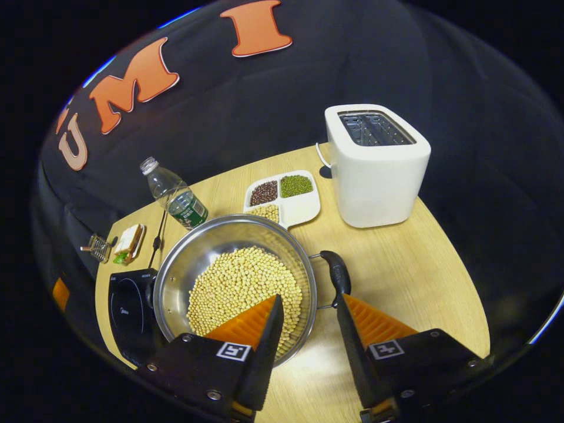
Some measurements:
By my estimate, the pot at pixel (235, 282) is 280mm from the camera.
Measured in 3D, the distance from the table at pixel (418, 282) to the pot at pixel (235, 282) is 277mm.
Between the surface at (178, 220) and the table at pixel (418, 282), the one that lies farther from the camera is the surface at (178, 220).
The vector from the surface at (299, 222) to the surface at (292, 301) has a length of 152mm.
The surface at (299, 222) lies at roughly 331mm from the camera.
